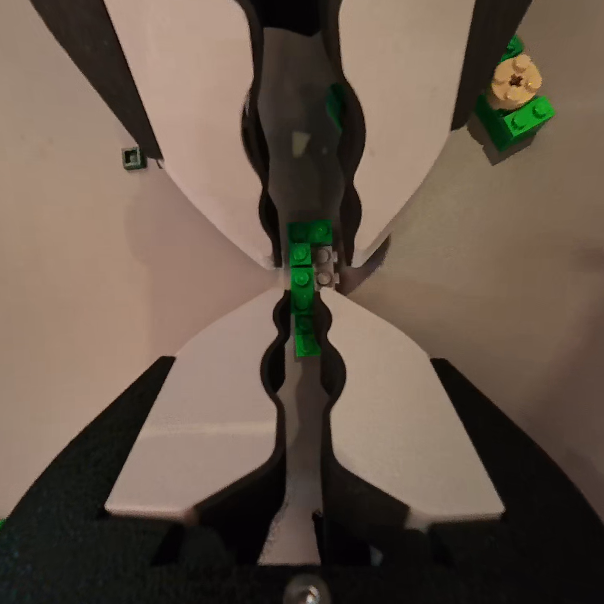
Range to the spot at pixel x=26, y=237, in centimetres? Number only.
16.5

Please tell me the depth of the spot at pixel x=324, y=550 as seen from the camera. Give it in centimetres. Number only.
14.7

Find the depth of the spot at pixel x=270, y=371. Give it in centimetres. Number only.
9.7

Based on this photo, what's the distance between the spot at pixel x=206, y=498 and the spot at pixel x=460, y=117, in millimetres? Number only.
96

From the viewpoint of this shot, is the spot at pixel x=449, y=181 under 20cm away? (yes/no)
yes

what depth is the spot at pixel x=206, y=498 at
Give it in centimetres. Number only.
6.3

